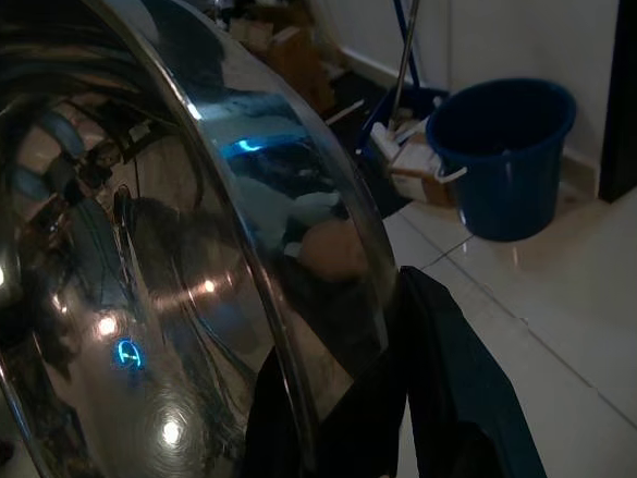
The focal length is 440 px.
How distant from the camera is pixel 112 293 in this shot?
0.179 meters

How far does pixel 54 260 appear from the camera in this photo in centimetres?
17.1

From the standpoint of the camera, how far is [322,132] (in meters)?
0.081

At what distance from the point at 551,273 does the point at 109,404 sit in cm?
94.1

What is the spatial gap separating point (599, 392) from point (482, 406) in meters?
0.889

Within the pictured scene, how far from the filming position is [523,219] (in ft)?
3.120

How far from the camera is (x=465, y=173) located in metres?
0.881

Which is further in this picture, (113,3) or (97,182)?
(97,182)

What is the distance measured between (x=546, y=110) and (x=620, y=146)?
0.522ft

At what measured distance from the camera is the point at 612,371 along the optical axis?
788 mm

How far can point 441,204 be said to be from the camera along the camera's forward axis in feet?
3.777

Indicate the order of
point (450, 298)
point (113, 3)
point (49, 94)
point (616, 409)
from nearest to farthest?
point (113, 3) → point (450, 298) → point (49, 94) → point (616, 409)

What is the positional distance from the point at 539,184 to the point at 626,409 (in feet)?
1.390

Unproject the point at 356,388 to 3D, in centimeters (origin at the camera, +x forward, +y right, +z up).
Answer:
(6.8, 0.6, -2.3)

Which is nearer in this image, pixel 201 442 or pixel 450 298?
pixel 450 298

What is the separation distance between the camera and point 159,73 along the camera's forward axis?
6.0cm

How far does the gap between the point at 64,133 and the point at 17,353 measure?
0.085 meters

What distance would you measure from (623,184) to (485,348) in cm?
109.8

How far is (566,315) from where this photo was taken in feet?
2.834

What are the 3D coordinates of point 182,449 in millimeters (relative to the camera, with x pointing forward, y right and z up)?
(162, -49, -76)

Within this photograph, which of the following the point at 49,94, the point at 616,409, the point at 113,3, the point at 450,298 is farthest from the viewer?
the point at 616,409

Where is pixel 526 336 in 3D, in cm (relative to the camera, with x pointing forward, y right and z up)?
(86.6, 40.6, -19.1)

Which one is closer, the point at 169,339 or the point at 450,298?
the point at 450,298
